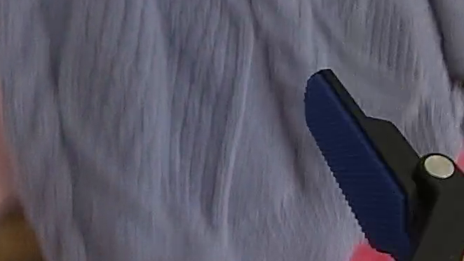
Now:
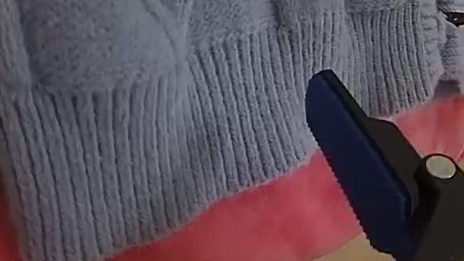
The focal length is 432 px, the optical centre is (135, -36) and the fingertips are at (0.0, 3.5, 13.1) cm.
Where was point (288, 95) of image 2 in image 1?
[319, 234]
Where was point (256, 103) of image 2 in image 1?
[294, 250]
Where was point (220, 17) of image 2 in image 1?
[253, 204]
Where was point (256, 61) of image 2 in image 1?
[289, 224]
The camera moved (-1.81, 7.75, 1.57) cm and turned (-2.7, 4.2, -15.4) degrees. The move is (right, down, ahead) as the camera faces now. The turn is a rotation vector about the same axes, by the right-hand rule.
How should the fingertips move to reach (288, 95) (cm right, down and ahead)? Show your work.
In image 1: (319, 234)
Lens distortion: too large to triangulate
Depth ≈ 14.2 cm
Right of the camera ≈ 5.4 cm
Down from the camera ≈ 4.7 cm
From the fingertips = (right, down, depth) - fingertips = (5.4, 4.7, 14.2) - (0.0, 3.5, 13.1) = (5.4, 1.2, 1.1) cm
Between the fingers? no
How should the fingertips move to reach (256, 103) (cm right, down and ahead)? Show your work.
In image 1: (294, 250)
Lens distortion: too large to triangulate
Depth ≈ 13.6 cm
Right of the camera ≈ 4.0 cm
Down from the camera ≈ 4.7 cm
From the fingertips = (right, down, depth) - fingertips = (4.0, 4.7, 13.6) - (0.0, 3.5, 13.1) = (4.0, 1.2, 0.5) cm
Between the fingers? maybe
